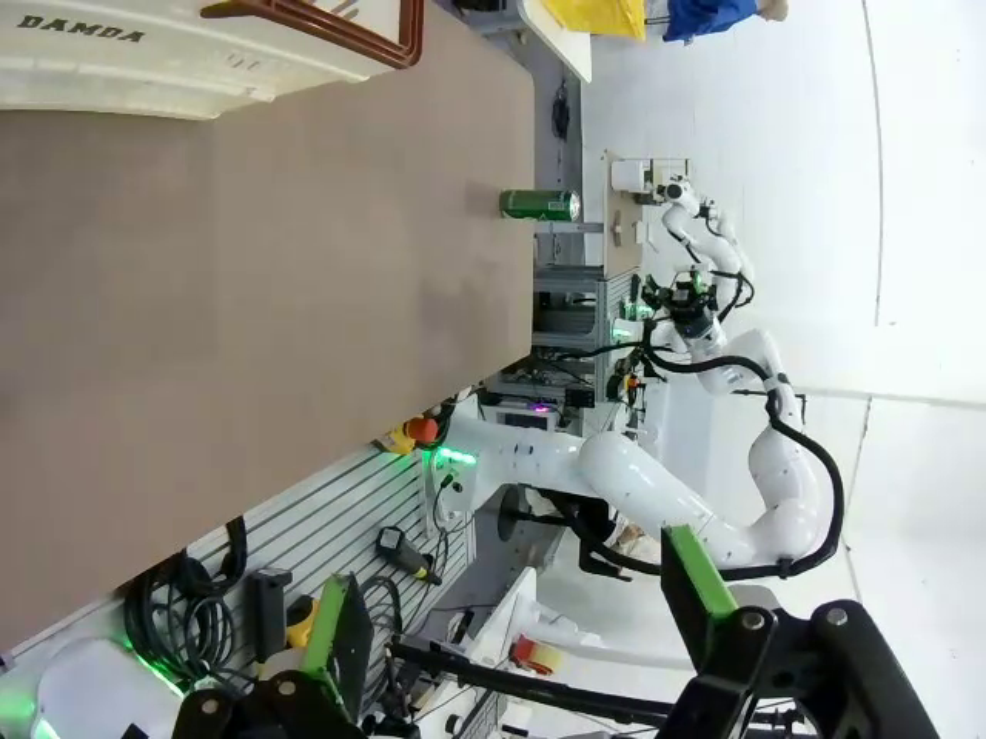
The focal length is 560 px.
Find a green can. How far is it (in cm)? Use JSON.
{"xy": [539, 205], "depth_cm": 92.5}
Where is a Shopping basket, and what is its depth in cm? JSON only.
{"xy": [187, 53], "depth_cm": 22.6}
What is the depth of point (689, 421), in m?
3.366
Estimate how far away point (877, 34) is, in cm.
287.5
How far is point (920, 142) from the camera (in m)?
3.021
